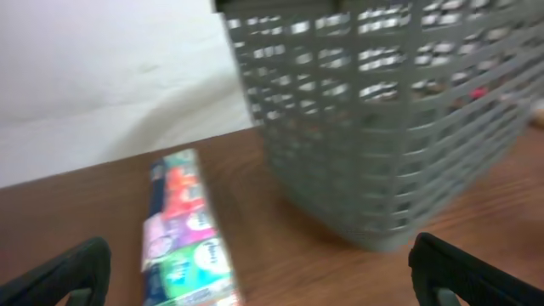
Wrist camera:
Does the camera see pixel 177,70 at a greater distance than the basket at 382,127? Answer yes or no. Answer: yes
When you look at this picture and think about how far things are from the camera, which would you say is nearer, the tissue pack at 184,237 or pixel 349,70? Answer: pixel 349,70
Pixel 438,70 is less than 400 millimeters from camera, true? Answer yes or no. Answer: yes
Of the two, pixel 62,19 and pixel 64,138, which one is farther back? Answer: pixel 64,138
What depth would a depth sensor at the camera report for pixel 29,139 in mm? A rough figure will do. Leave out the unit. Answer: 519
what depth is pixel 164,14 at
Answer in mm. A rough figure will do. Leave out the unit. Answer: 497
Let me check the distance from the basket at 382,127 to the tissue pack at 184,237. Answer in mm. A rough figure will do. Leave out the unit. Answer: 212
